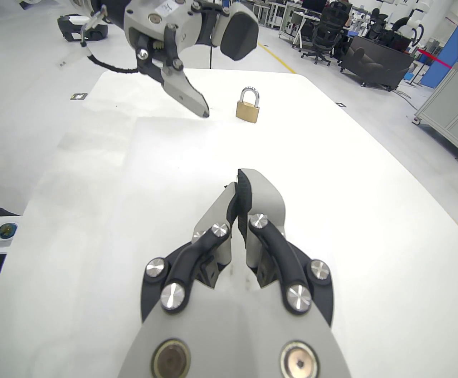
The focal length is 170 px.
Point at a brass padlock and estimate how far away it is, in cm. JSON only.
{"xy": [247, 112], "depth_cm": 33.6}
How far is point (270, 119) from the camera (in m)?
0.36
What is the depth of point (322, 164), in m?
0.29
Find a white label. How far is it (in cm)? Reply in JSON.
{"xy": [167, 9], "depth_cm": 15.0}
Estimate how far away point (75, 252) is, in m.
0.16
